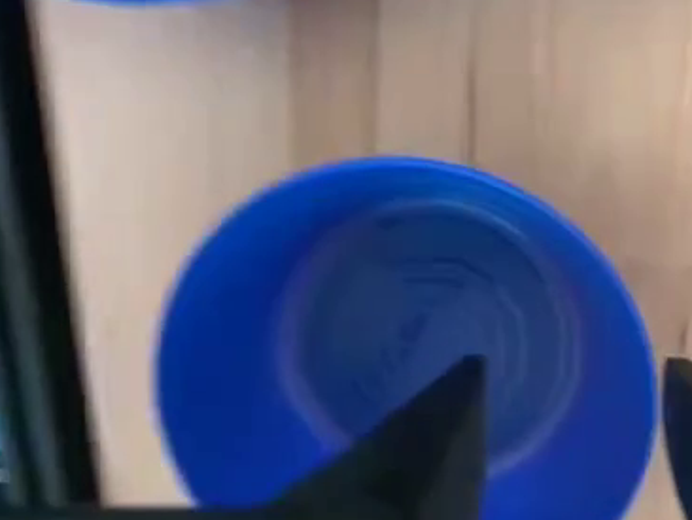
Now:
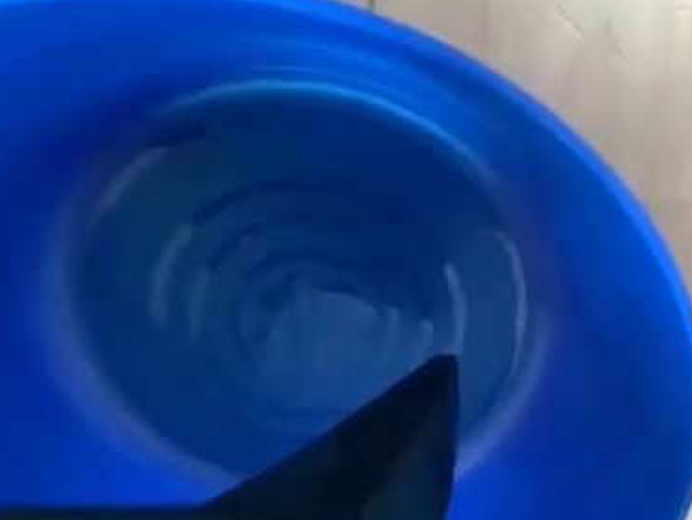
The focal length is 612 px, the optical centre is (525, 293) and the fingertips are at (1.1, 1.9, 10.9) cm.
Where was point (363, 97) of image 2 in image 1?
[469, 207]
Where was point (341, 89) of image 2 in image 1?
[457, 203]
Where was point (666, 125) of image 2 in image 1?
[652, 218]
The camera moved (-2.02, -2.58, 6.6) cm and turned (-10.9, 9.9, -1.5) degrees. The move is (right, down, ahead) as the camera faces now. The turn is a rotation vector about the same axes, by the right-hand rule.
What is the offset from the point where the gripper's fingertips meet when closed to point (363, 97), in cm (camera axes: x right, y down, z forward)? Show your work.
In image 1: (469, 207)
Lens distortion: small, but there's too little parallax to triangulate reliably
Estimated depth: about 10.9 cm
Right of the camera = (x - centre x) * depth / focal length = (363 - 525) * 10.9 / 612 = -2.9 cm
Down from the camera = (y - centre y) * depth / focal length = (97 - 293) * 10.9 / 612 = -3.5 cm
From the fingertips = (right, down, depth) - fingertips = (-2.9, -3.5, 10.9) - (1.1, 1.9, 10.9) = (-4.0, -5.4, 0.0) cm
Between the fingers? no
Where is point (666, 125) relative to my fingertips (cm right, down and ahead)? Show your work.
In image 1: (652, 218)
Lens distortion: small
With the camera's turn undone = (652, 218) rotated by (10.9, -9.9, 1.5) degrees = (551, 100)
Parallax in x = 551 - 666 = -115 px
Pixels from centre = 551 - 525 = 26 px
Depth = (focal length * move right - pixels from centre * move ahead) / parallax = (612 * (-2.02) - 26 * 6.6) / (-115) = (-1236.24 - 171.6) / (-115) = -1407.84 / (-115) = 12.2 cm
Right of the camera = (x - centre x) * depth / focal length = (666 - 525) * 12.2 / 612 = 2.8 cm
Down from the camera = (y - centre y) * depth / focal length = (125 - 293) * 12.2 / 612 = -3.3 cm
From the fingertips = (right, down, depth) - fingertips = (2.8, -3.3, 12.2) - (1.1, 1.9, 10.9) = (1.7, -5.2, 1.3) cm
Between the fingers? no
